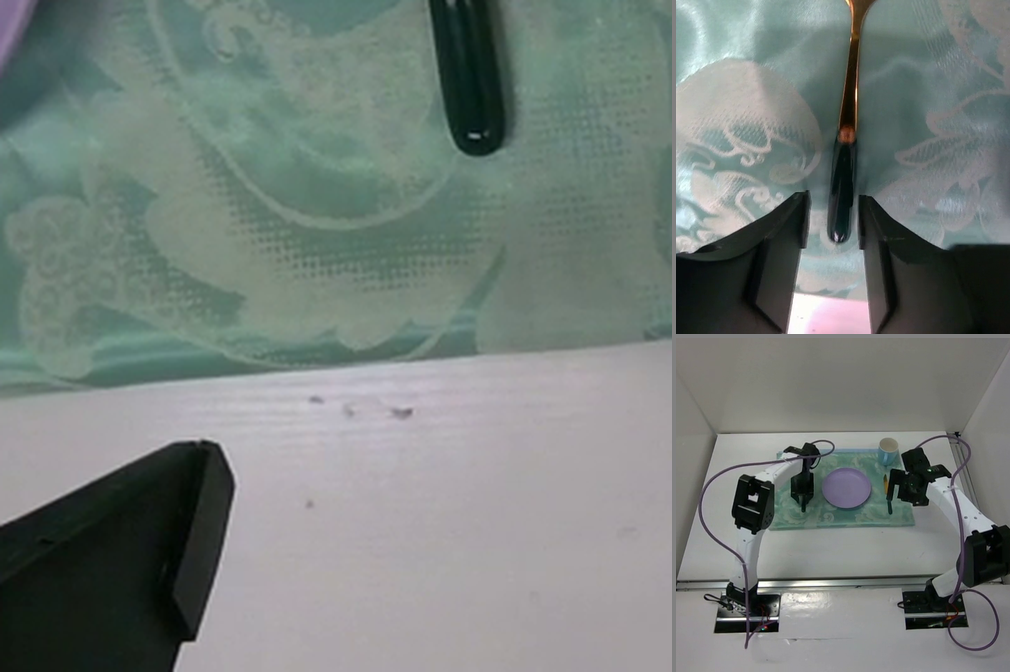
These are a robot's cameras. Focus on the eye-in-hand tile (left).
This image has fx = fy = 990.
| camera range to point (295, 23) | 25.6 cm |
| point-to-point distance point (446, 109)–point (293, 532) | 14.8 cm |
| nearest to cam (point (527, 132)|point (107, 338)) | point (527, 132) |
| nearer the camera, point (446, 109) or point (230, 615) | point (446, 109) |
